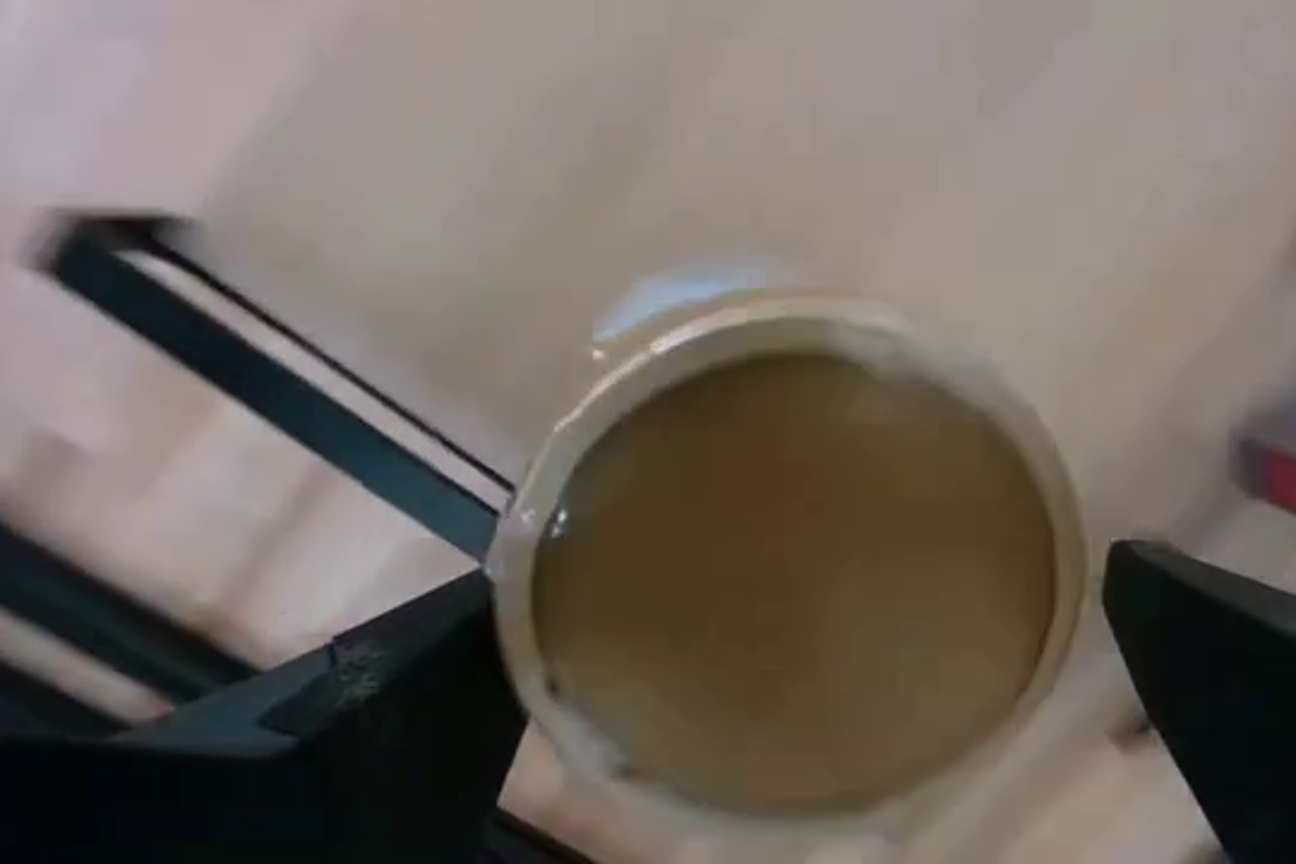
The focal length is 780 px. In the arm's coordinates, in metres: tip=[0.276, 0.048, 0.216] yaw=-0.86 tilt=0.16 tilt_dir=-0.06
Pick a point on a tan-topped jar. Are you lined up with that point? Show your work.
Tan-topped jar: pixel (795, 572)
Spot straight below the gripper: (823, 573)
Error right in the image ≈ -0.006 m
Error up in the image ≈ 0.007 m
Image right, in the arm's axes = (cos(yaw), sin(yaw)) = (cos(-0.86), sin(-0.86)) = (0.652, -0.758)
Image up, in the arm's axes = (-sin(yaw), cos(yaw)) = (0.758, 0.652)
Move = error right · image right + error up · image up = -0.006 · (0.652, -0.758) + 0.007 · (0.758, 0.652) = (0.001, 0.009) m
New position = tip + move = (0.276, 0.048) + (0.001, 0.009) = (0.277, 0.057) m
Distance to move = √(0.001² + 0.009²) = 0.009 m
Lined up (within 0.02 m)? 0.009 < 0.02, so yes
